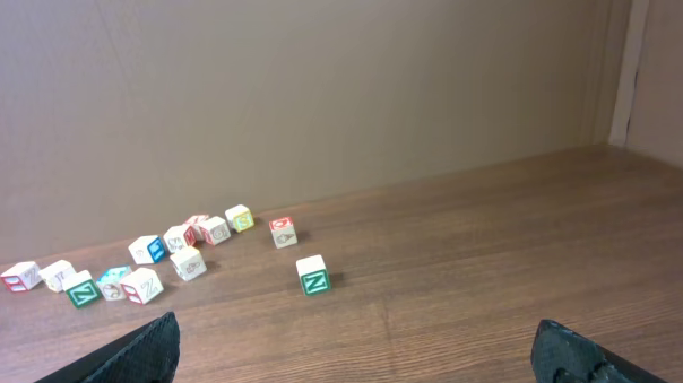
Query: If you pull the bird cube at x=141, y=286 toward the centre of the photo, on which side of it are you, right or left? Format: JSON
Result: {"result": "right"}
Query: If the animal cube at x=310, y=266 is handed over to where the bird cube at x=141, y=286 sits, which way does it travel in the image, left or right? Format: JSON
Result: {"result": "left"}
